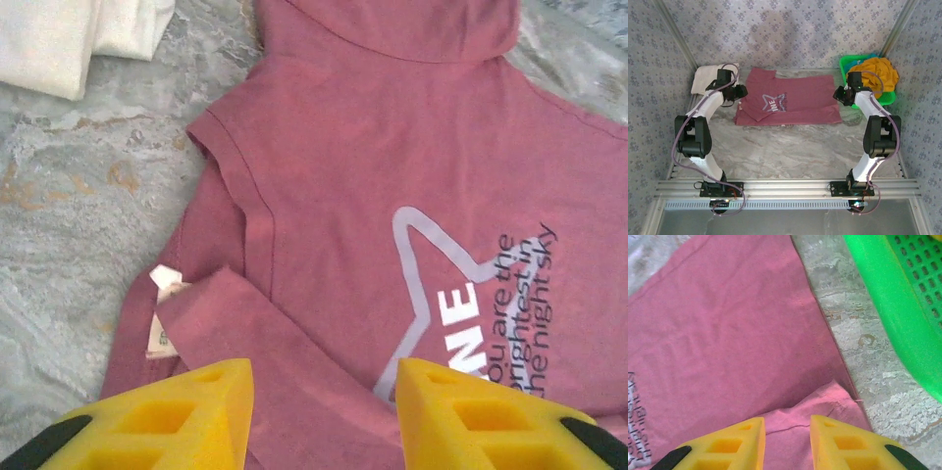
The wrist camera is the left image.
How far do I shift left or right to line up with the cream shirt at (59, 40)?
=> left 11.6cm
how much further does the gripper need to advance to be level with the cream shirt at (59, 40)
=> about 11.6cm
